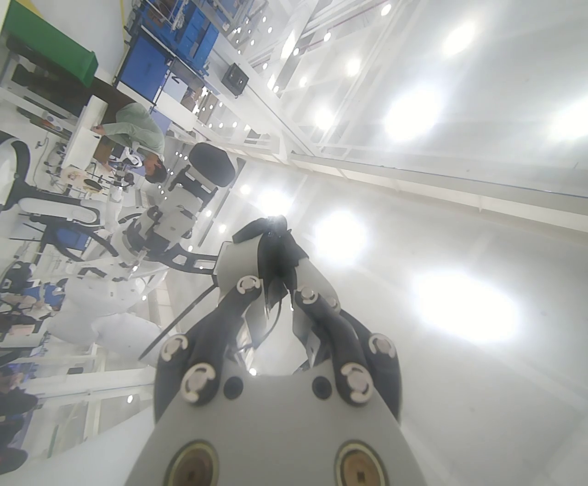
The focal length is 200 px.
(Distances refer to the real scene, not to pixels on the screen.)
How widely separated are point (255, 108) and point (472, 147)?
504.1 cm

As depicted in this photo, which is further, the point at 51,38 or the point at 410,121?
the point at 410,121

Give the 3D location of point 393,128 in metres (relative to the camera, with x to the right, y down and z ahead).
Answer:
(2.309, -2.348, 4.263)

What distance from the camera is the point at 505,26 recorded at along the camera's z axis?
326.0 centimetres

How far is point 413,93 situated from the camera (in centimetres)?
408.1

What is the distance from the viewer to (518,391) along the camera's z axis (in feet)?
9.073

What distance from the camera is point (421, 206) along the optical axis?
3882 mm

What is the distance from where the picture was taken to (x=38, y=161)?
3.001 metres

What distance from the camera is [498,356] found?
115.49 inches

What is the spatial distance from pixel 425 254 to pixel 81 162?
4.821 m

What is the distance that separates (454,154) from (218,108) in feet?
21.965

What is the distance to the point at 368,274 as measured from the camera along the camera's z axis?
13.785 feet

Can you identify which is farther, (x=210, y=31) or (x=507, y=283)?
(x=210, y=31)

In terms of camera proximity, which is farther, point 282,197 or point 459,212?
point 282,197

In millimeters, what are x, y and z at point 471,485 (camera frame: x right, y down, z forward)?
(2703, 3484, 2936)

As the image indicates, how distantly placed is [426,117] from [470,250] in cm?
257.4

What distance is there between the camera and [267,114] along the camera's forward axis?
18.843ft

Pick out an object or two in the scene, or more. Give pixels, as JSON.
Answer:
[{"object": "zip tie", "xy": [177, 320]}]
